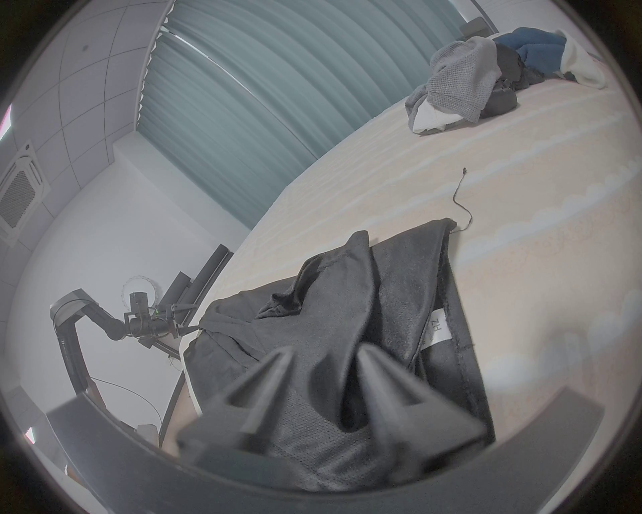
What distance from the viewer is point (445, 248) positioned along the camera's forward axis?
98 millimetres

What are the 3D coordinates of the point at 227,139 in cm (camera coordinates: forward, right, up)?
(151.4, -100.9, 127.0)

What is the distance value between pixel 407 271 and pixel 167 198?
2806 mm

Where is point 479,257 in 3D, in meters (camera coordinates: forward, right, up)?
(0.086, 0.101, 0.000)

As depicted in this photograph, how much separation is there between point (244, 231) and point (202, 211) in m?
0.679

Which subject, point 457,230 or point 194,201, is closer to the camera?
point 457,230

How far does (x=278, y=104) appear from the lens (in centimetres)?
118.2

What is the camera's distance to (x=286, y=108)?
1.202 meters

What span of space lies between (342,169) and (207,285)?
2.213 meters

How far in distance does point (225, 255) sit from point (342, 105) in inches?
86.73

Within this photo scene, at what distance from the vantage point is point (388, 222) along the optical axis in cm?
17.1

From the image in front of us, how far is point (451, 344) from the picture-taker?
7.0cm

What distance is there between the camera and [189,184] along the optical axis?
1976 millimetres

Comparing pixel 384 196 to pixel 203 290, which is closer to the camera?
pixel 384 196

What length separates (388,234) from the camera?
0.527 ft

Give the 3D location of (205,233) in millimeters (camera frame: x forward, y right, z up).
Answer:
(2117, -1593, 320)

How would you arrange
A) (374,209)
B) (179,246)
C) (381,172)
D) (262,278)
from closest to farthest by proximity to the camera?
(374,209) → (381,172) → (262,278) → (179,246)

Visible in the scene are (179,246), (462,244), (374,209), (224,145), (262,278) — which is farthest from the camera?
(179,246)

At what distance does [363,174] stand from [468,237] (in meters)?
0.265

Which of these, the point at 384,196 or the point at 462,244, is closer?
the point at 462,244

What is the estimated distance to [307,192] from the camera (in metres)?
0.604

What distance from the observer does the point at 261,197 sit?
2079 mm

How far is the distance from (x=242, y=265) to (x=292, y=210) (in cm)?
27.6
